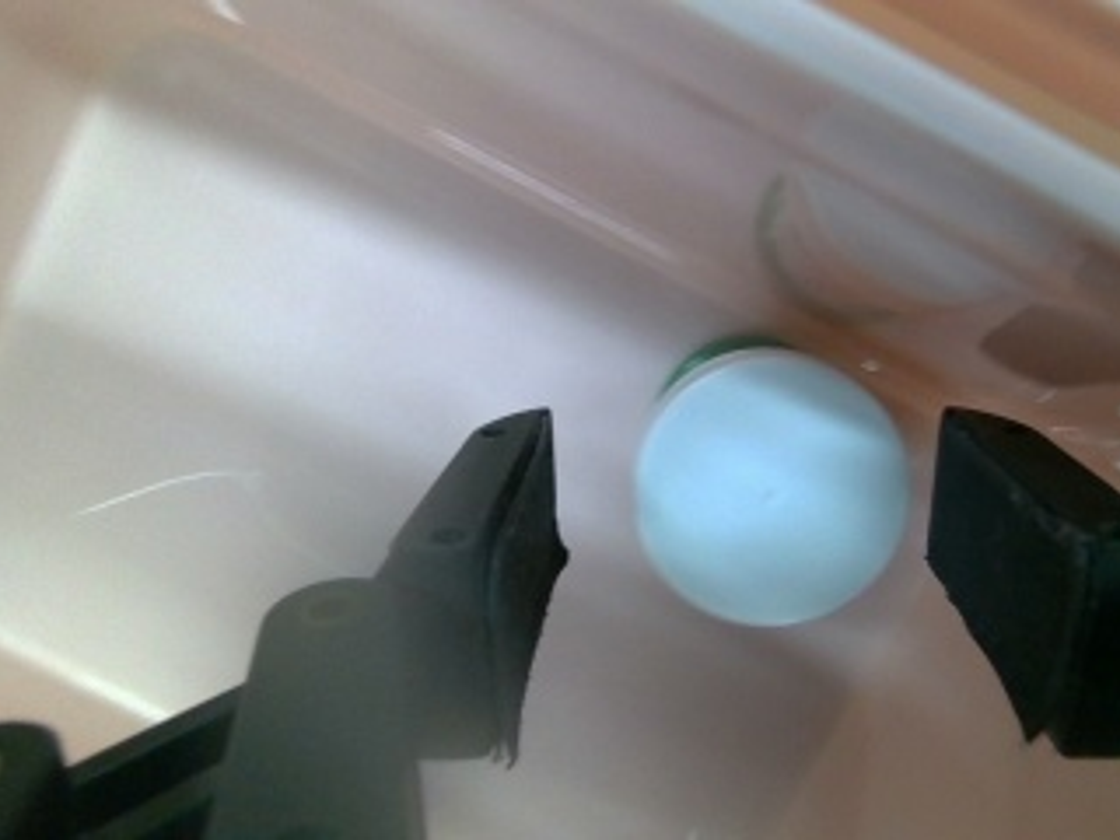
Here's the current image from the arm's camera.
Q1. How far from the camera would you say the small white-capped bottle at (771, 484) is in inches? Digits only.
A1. 4.2

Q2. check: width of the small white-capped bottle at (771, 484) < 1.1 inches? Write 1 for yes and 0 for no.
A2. 0

